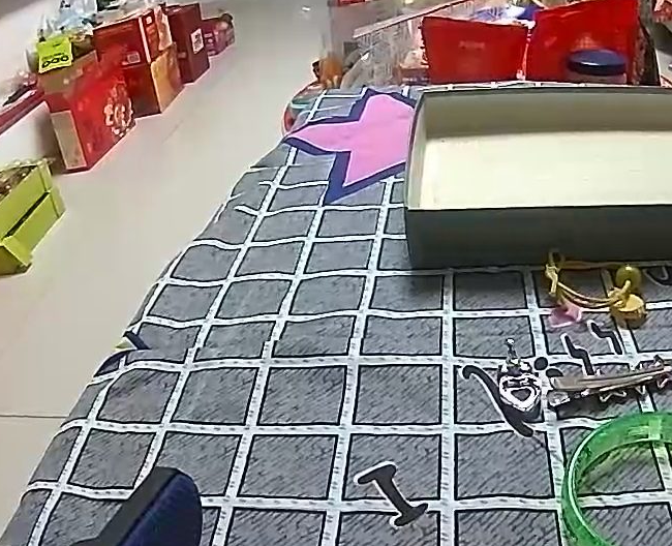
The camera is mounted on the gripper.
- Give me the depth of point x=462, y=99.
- About 50 cm from the camera.
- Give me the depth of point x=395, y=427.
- About 26 cm from the camera.
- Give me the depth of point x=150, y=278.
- About 150 cm from the camera.
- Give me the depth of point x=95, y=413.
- About 29 cm from the camera.
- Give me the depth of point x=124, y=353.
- About 33 cm from the camera.
